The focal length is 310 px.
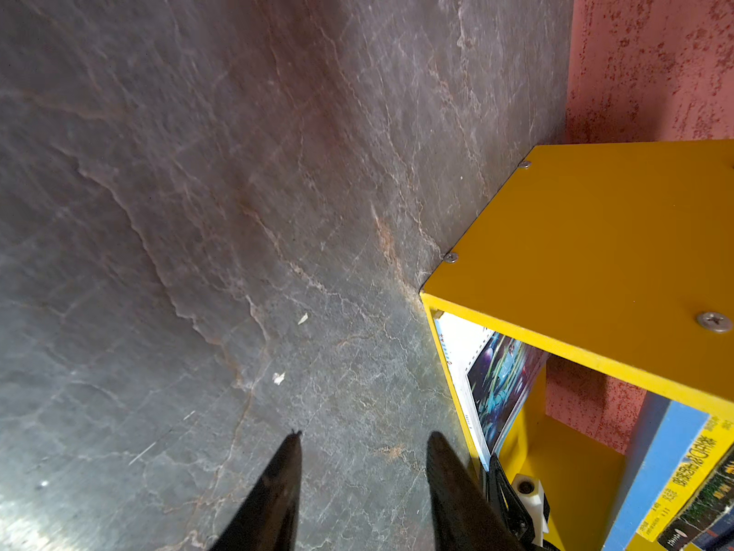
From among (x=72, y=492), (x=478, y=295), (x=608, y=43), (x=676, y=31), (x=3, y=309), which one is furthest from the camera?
(x=608, y=43)

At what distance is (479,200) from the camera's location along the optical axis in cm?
25.0

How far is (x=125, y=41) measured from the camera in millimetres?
86

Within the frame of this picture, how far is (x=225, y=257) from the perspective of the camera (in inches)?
4.69

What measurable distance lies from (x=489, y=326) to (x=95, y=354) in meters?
0.185

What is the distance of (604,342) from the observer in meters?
0.150

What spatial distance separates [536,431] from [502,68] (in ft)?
1.856

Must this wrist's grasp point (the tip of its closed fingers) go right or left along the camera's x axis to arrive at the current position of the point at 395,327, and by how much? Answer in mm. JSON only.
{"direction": "right", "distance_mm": 21}

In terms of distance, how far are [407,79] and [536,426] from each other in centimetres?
59.4

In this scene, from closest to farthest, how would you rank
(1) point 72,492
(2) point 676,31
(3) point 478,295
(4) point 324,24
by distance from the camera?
(1) point 72,492, (4) point 324,24, (3) point 478,295, (2) point 676,31

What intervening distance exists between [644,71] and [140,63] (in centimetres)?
43.2

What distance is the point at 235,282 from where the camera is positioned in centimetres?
12.4

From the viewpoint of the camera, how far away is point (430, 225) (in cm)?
21.0

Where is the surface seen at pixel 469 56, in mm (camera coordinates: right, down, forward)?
(66, -131, 199)

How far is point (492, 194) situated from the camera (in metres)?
0.265

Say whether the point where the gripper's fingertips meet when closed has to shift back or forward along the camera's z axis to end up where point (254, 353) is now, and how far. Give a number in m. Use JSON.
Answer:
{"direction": "forward", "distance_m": 0.044}

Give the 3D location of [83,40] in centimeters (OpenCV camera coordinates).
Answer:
(-7.5, -5.8, 8.0)

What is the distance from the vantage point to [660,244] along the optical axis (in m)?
0.177

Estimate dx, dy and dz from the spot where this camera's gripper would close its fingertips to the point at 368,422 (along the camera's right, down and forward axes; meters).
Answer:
(0.002, 0.043, 0.118)

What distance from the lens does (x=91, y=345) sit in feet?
0.317

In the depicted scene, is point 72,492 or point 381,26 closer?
point 72,492

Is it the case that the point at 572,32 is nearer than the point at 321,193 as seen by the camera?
No

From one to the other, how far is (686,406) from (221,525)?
0.213m

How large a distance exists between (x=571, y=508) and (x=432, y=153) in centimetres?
56.6

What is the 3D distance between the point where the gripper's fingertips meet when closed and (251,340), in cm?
6.8

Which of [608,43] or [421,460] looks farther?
[608,43]

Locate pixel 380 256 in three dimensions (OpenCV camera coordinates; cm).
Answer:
(0.7, -1.0, 18.2)
